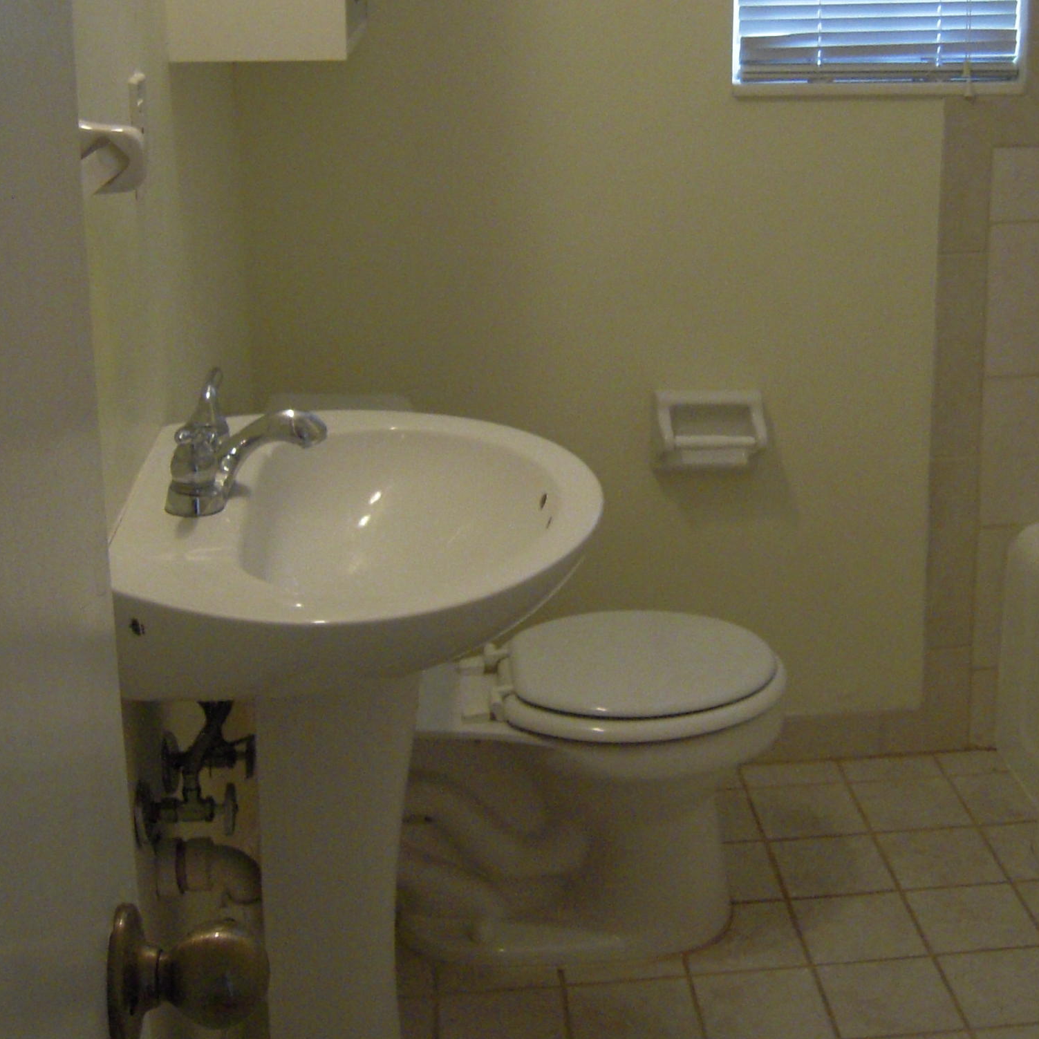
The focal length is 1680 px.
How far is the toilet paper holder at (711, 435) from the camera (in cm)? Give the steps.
Opposite edges: (658, 430), (768, 430)
Actual span: about 17.2 cm
Span in pixels = 768 - 658 = 110 px
Distance from the camera = focal length * actual span / span in pixels = 1680 * 17.2 / 110 = 262.7 cm
